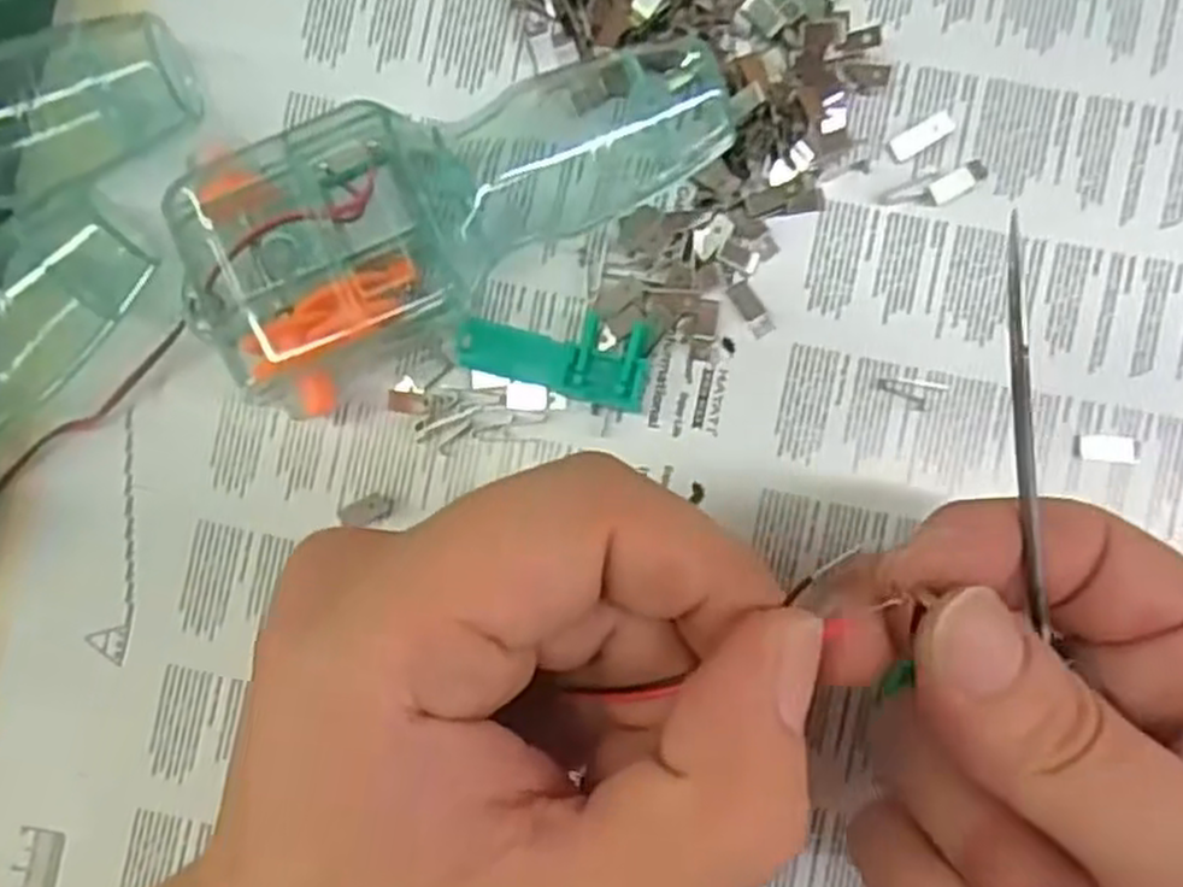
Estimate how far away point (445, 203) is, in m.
0.203
